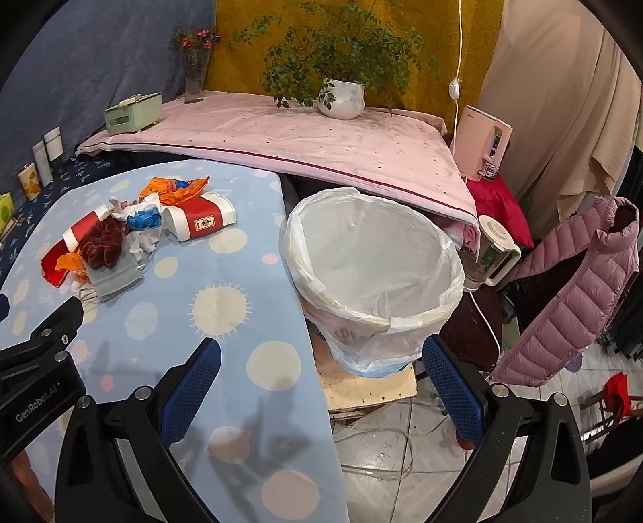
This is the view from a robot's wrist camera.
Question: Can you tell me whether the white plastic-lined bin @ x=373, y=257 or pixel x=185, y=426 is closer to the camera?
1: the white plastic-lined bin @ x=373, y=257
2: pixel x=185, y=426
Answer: 2

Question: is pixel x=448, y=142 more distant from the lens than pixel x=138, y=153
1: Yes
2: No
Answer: 1

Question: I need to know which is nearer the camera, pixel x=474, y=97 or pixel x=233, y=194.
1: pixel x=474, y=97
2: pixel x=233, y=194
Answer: 2

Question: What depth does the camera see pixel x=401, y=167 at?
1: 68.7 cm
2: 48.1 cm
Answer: 2

